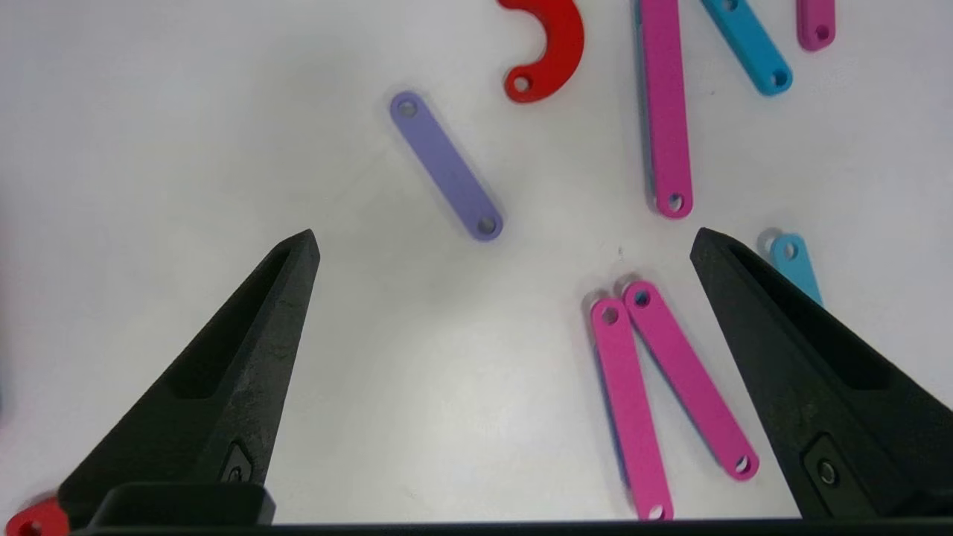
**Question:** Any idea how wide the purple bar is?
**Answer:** ~0.019 metres

